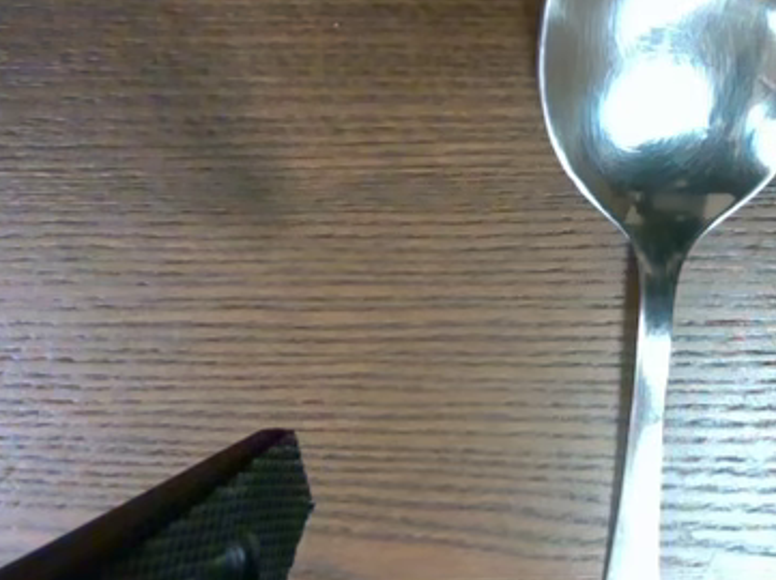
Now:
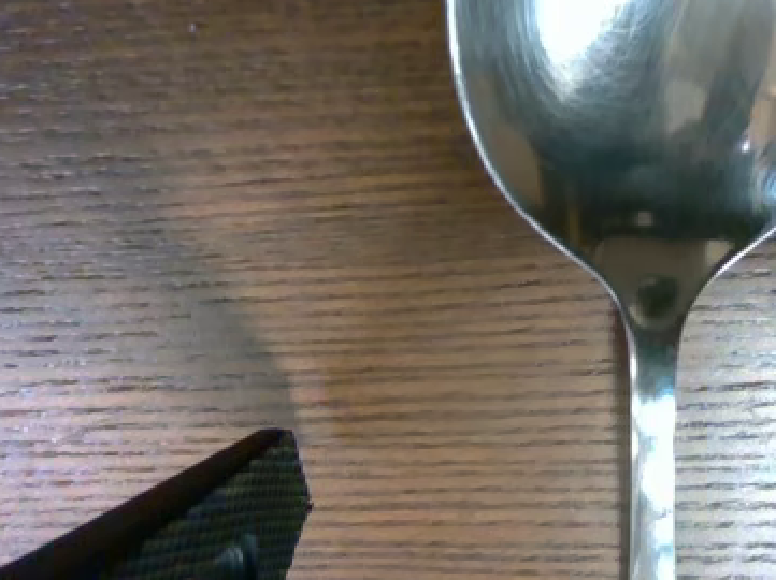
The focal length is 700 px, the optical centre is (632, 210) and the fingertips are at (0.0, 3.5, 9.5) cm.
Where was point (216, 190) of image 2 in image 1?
[334, 147]
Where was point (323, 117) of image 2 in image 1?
[425, 96]
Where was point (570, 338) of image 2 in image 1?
[592, 278]
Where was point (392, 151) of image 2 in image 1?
[473, 125]
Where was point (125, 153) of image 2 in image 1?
[267, 115]
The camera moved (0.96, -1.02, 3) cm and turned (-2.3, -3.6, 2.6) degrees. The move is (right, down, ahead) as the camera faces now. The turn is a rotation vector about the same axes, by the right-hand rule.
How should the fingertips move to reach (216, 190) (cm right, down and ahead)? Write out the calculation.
Match in image 1: (334, 147)
Lens distortion: small
With the camera's turn undone = (334, 147) rotated by (2.3, 3.6, -2.6) degrees = (380, 133)
Disparity in x = 380 - 216 = 164 px
Pixels from centre = 380 - 632 = -252 px
Depth = (focal length · move right - pixels from centre · move ahead) / disparity = (700 · 0.96 - (-252) · 3) / 164 = (672 - (-756)) / 164 = 1428 / 164 = 8.7 cm
Right of the camera = (x - centre x) · depth / focal length = (216 - 632) · 8.7 / 700 = -5.2 cm
Down from the camera = (y - centre y) · depth / focal length = (190 - 210) · 8.7 / 700 = -0.2 cm
From the fingertips = (right, down, depth) - fingertips = (-5.2, -0.2, 8.7) - (0.0, 3.5, 9.5) = (-5.2, -3.7, -0.8) cm
Would closing now pinch that exact spot? no
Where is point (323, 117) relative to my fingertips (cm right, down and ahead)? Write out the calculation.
Match in image 1: (425, 96)
Lens distortion: small
With the camera's turn undone = (425, 96) rotated by (2.3, 3.6, -2.6) degrees = (465, 78)
Disparity in x = 465 - 323 = 142 px
Pixels from centre = 465 - 632 = -167 px
Depth = (focal length · move right - pixels from centre · move ahead) / disparity = (700 · 0.96 - (-167) · 3) / 142 = (672 - (-501)) / 142 = 1173 / 142 = 8.3 cm
Right of the camera = (x - centre x) · depth / focal length = (323 - 632) · 8.3 / 700 = -3.7 cm
Down from the camera = (y - centre y) · depth / focal length = (117 - 210) · 8.3 / 700 = -1.1 cm
From the fingertips = (right, down, depth) - fingertips = (-3.7, -1.1, 8.3) - (0.0, 3.5, 9.5) = (-3.7, -4.6, -1.2) cm
Would closing now pinch that exact spot? no
